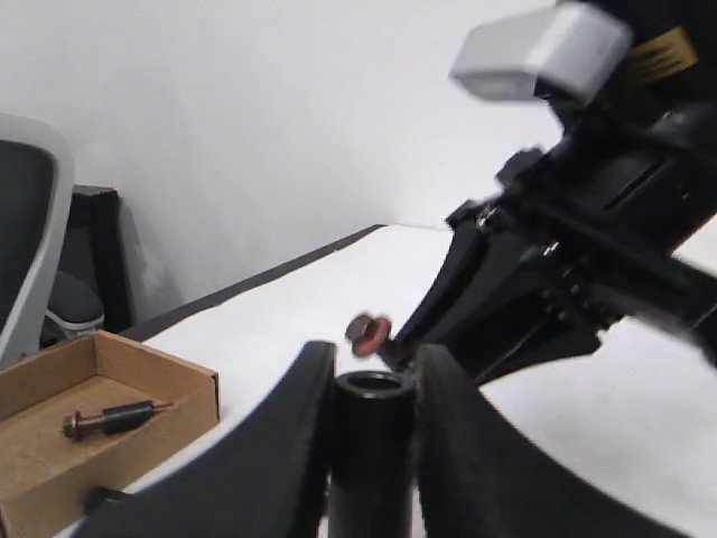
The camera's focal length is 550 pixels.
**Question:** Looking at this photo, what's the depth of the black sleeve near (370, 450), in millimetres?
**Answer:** 104

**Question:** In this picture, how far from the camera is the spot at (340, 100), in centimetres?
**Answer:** 87.3

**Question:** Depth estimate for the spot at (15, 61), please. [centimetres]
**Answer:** 131.4

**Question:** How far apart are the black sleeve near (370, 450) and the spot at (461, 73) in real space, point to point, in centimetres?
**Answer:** 15.4

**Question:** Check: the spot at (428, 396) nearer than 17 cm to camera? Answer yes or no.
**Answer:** yes

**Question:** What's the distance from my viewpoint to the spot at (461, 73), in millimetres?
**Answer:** 211

